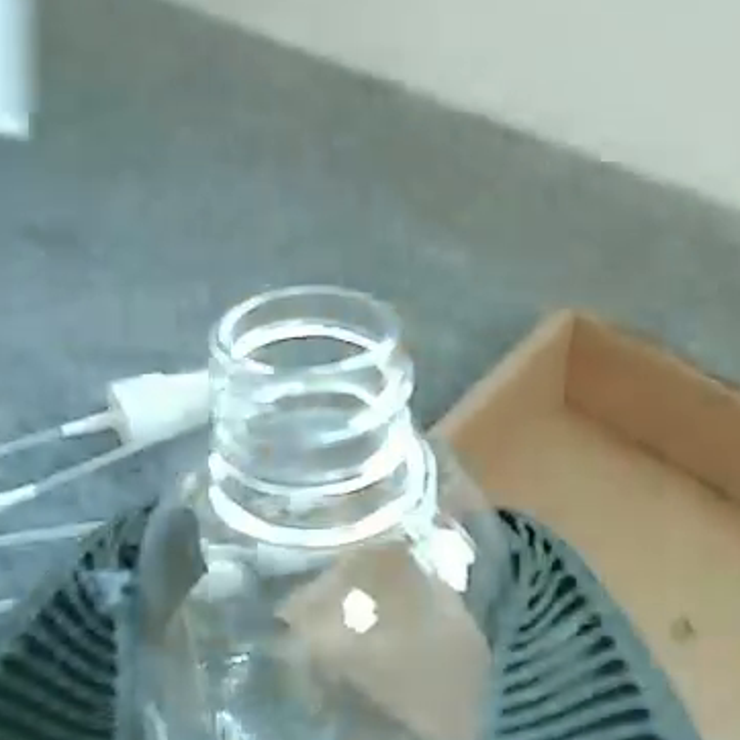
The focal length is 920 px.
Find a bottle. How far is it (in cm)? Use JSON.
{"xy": [319, 642], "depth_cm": 10.2}
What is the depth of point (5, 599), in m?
0.26
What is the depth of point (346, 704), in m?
0.10
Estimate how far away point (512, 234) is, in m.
0.40
